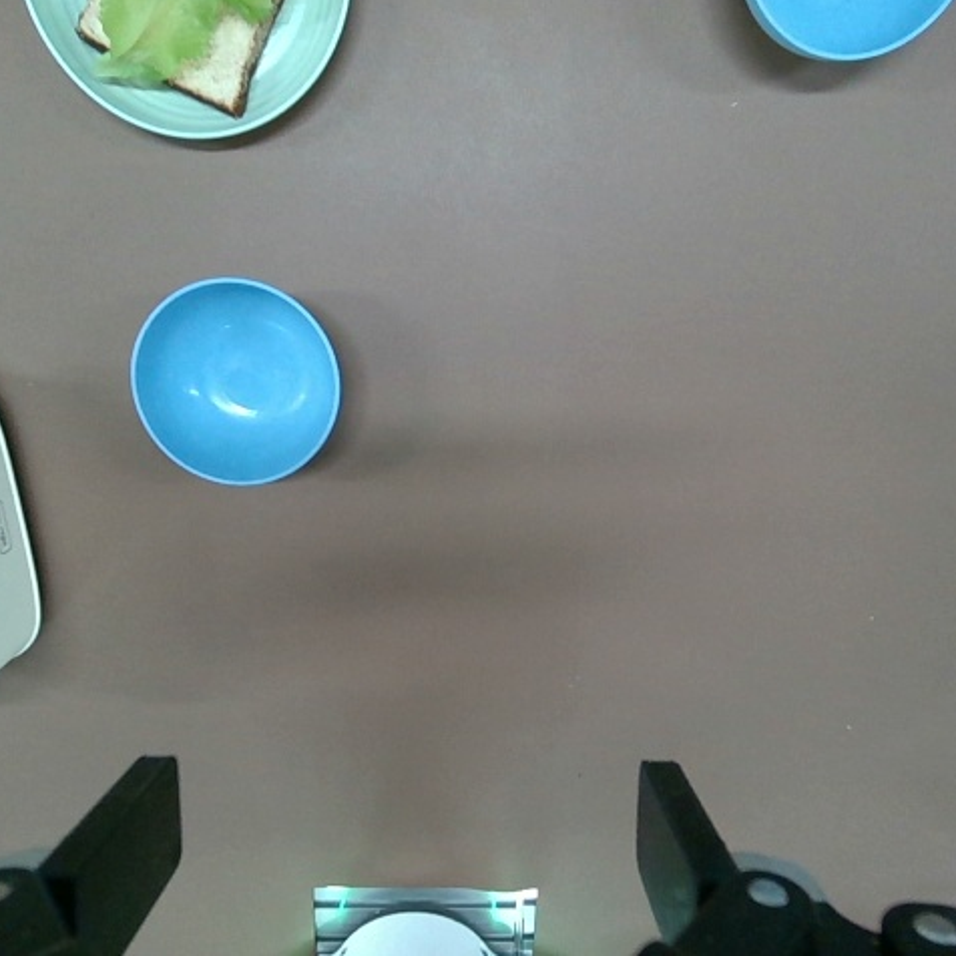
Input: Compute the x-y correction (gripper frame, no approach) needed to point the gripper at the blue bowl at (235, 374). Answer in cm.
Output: The gripper should go 14.7 cm left and 10.4 cm up.
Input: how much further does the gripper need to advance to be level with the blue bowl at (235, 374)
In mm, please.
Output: I'd say 385 mm.
